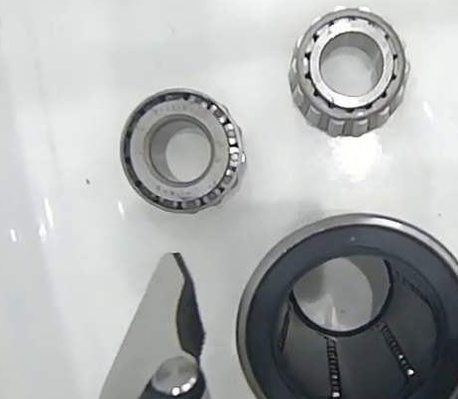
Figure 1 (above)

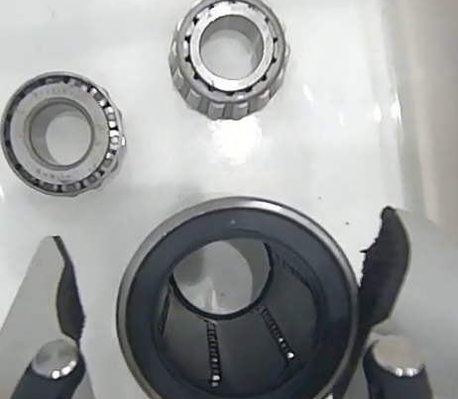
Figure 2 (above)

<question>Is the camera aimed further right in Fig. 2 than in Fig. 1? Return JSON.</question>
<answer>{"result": "yes"}</answer>
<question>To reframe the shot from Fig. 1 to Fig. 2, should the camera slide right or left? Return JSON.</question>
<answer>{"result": "right"}</answer>
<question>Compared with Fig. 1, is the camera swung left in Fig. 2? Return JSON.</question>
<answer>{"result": "no"}</answer>
